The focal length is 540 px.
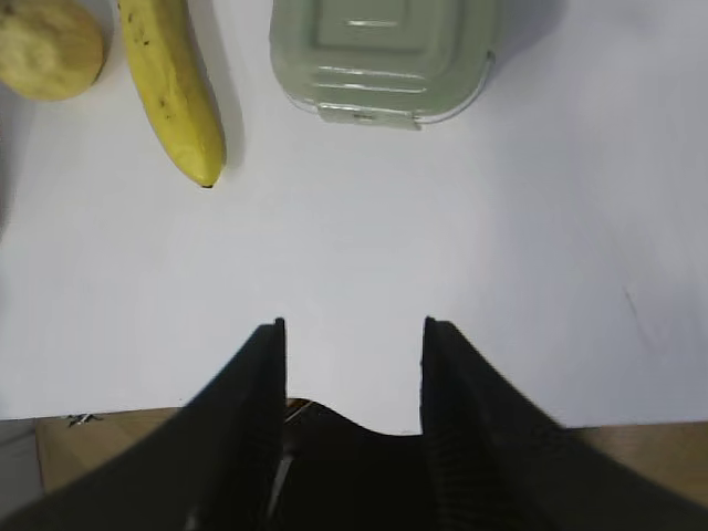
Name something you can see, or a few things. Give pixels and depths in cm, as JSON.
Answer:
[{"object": "lunch box", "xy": [382, 55], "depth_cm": 23.0}]

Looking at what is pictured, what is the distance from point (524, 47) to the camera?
26.7 centimetres

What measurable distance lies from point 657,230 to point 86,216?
0.34 metres

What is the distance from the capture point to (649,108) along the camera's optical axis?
25.1 centimetres

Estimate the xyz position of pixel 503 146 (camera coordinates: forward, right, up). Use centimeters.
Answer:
(27.3, 7.4, 4.9)

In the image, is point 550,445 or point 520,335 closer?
point 550,445

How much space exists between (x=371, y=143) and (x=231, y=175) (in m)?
0.09

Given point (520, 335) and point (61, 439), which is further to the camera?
point (61, 439)

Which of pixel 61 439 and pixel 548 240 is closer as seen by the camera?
pixel 548 240

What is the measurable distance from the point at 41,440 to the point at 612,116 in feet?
5.78

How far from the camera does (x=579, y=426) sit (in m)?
0.27

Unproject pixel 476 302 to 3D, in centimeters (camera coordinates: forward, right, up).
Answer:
(28.2, 6.2, -3.0)

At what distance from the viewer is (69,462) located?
1.53m

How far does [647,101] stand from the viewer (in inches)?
9.88

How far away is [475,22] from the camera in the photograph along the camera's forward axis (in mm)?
221

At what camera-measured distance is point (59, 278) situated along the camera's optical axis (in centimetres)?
37.4

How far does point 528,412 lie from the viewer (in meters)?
0.08
